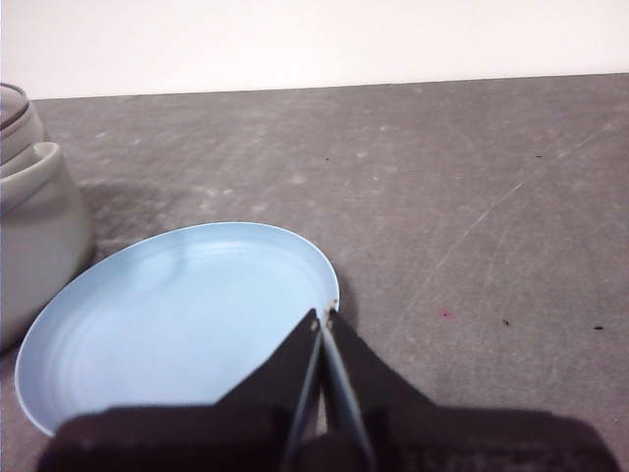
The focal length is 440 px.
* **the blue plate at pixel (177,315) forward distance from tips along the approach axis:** 15.8 cm.
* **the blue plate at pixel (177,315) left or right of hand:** Left.
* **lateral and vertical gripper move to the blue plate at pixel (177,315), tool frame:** Left: 10.2 cm / down: 9.5 cm.
